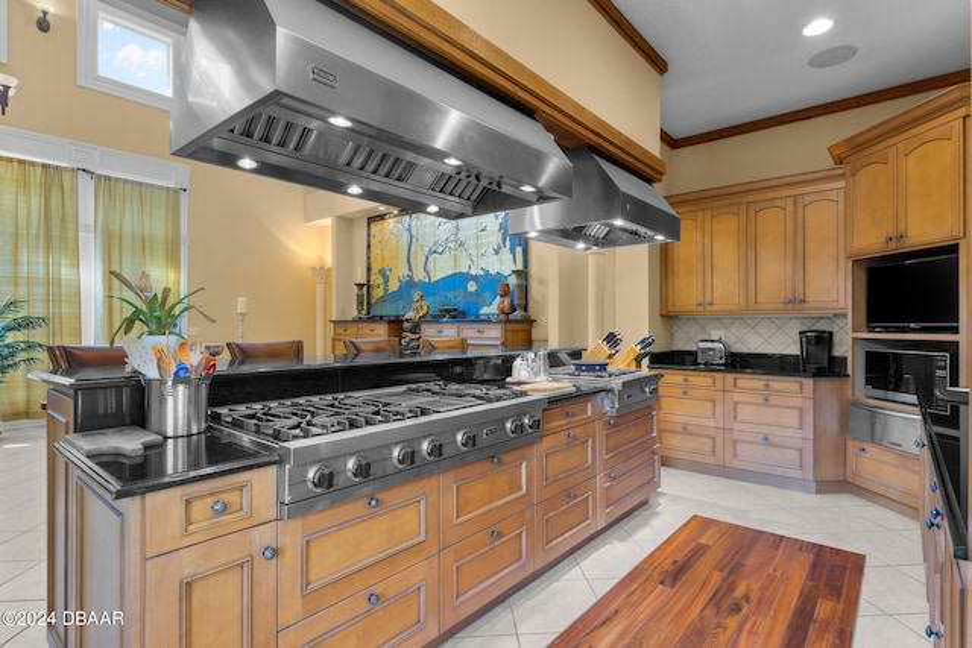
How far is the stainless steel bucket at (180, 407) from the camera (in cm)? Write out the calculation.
Endpoints: (145, 407), (208, 407)
Real size ≈ 19.0 cm
Apparent size = 208 − 145 = 63 px
Focal length ≈ 500 px
Distance from the camera = focal length × real size ÷ apparent size = 500 × 19.0 ÷ 63 = 150.8 cm
